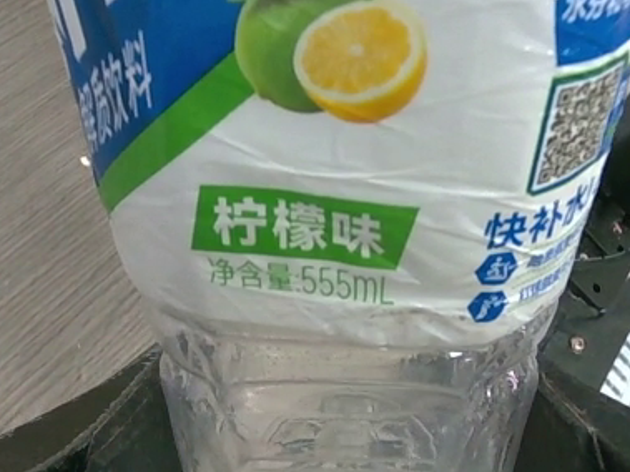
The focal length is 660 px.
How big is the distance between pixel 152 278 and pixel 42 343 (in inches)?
9.28

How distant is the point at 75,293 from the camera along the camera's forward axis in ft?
1.004

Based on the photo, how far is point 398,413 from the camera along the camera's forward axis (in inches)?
3.73

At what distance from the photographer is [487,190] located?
0.069 metres

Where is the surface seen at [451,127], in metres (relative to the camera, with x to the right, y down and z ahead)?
(0.014, -0.011, 0.066)

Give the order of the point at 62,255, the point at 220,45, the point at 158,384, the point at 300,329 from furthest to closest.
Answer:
the point at 62,255
the point at 158,384
the point at 300,329
the point at 220,45

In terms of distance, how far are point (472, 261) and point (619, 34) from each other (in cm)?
2.8

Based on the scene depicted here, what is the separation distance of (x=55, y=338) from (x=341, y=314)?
0.248 meters

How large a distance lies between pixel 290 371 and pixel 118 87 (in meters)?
0.043

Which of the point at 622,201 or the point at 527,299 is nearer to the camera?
the point at 527,299

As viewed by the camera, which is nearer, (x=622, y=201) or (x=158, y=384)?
(x=158, y=384)

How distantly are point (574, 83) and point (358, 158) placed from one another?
23 millimetres

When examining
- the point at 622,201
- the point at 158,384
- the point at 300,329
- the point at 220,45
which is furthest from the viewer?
the point at 622,201

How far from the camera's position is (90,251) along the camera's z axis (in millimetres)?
315

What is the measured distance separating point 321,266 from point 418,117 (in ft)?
0.072

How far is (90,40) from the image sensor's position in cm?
6.9

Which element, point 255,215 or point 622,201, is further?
point 622,201

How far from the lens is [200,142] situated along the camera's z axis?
0.230 ft

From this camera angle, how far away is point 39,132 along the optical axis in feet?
1.076

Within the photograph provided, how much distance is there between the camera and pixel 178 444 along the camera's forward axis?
0.369 ft

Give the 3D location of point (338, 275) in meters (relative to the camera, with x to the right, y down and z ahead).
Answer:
(0.003, 0.005, 0.078)

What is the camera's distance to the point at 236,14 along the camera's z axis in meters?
0.063

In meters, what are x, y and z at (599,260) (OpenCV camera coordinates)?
(0.186, 0.016, 0.414)
